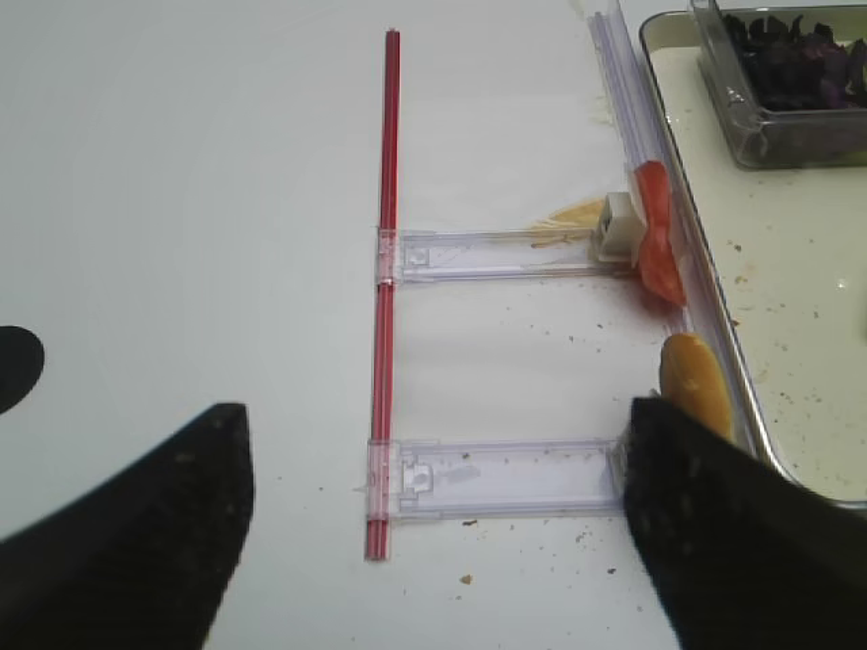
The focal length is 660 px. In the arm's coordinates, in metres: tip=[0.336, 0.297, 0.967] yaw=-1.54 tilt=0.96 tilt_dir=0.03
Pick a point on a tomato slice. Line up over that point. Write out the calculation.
Tomato slice: at (657, 267)
Spot straight below the gripper: (432, 621)
Offset right in the image ≈ 0.122 m
Offset up in the image ≈ 0.164 m
Image right, in the arm's axes = (cos(yaw), sin(yaw)) = (cos(-1.54), sin(-1.54)) = (0.031, -1.000)
Image up, in the arm's axes = (-sin(yaw), cos(yaw)) = (1.000, 0.031)
Move = offset right · image right + offset up · image up = 0.122 · (0.031, -1.000) + 0.164 · (1.000, 0.031) = (0.168, -0.117) m
New position = tip + move = (0.336, 0.297) + (0.168, -0.117) = (0.504, 0.180) m
Length of the move = √(0.168² + (-0.117)²) = 0.205 m
Already lined up (within 0.02 m)? 0.205 ≥ 0.02, so no
